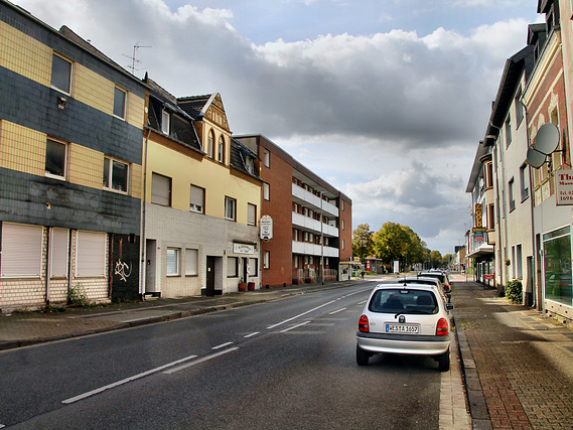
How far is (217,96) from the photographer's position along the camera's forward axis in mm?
28888

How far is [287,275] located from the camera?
135 ft

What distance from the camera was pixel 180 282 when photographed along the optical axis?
78.7ft

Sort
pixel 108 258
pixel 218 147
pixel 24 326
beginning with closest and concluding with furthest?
pixel 24 326, pixel 108 258, pixel 218 147

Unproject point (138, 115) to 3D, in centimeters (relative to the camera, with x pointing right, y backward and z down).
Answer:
(-660, -2124, -444)

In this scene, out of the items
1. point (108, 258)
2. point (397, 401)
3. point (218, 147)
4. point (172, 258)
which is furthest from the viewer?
point (218, 147)

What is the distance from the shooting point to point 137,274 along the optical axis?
2063cm

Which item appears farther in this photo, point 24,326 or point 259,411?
point 24,326

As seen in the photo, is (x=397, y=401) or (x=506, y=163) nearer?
(x=397, y=401)

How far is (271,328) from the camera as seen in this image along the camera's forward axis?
1310cm

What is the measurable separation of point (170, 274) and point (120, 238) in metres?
4.37

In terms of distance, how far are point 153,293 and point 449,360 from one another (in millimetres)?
16183

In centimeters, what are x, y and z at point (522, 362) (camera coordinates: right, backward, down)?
(401, -810, 250)

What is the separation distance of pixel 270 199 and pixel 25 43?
942 inches

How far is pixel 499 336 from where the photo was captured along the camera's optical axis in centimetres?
1104

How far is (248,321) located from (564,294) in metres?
9.25

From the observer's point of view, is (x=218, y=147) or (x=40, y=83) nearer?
(x=40, y=83)

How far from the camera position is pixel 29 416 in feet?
17.3

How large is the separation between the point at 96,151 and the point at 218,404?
15.1 meters

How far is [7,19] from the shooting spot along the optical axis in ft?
48.4

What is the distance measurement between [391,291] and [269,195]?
29554 millimetres

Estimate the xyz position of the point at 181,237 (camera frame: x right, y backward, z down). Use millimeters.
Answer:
(-5332, -24235, 1126)

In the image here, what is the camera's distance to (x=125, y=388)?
6.53 meters
